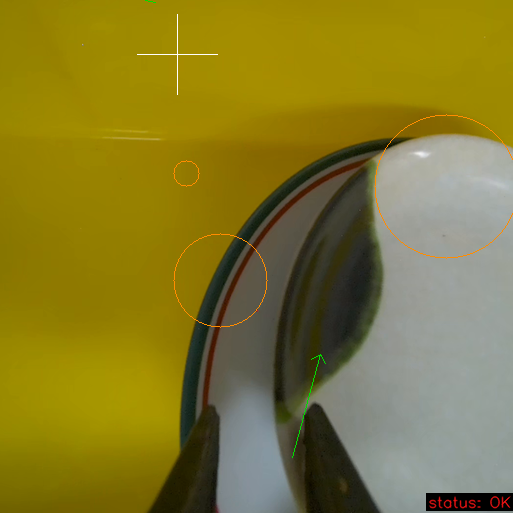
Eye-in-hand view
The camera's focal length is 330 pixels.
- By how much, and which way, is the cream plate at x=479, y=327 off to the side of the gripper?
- 3.3 inches right.
